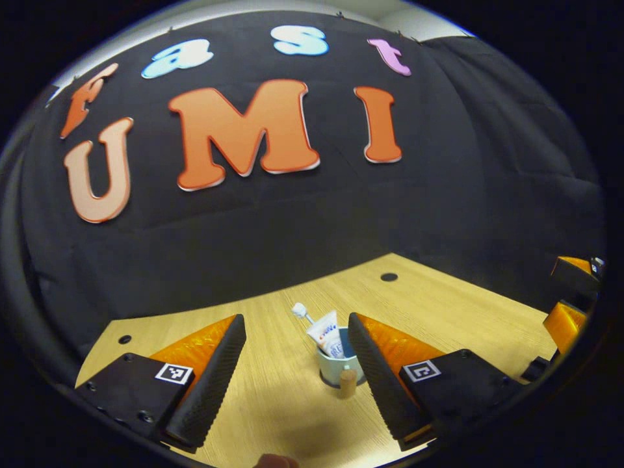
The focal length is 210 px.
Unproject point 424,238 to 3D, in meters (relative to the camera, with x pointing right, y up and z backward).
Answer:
(0.394, -0.015, -0.654)

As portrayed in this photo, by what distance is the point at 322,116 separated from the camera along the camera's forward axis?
1.345 feet

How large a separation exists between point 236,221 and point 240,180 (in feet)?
0.331

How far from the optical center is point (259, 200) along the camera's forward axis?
425 mm

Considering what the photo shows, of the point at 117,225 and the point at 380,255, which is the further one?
the point at 380,255

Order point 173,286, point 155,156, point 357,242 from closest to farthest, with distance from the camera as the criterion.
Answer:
point 155,156, point 173,286, point 357,242

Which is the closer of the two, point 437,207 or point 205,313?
point 205,313

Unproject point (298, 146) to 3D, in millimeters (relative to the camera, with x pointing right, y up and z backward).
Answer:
(-25, 212, -408)

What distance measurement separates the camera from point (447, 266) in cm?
75.7

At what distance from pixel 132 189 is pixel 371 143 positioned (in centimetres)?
57.9

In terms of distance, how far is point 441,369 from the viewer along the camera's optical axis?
53mm

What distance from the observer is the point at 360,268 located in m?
0.583

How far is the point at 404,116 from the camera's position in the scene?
19.34 inches

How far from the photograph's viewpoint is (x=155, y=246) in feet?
1.208

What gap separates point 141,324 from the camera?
1.276ft

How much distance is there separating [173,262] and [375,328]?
45.4 centimetres

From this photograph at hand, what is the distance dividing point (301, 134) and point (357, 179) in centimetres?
18.2
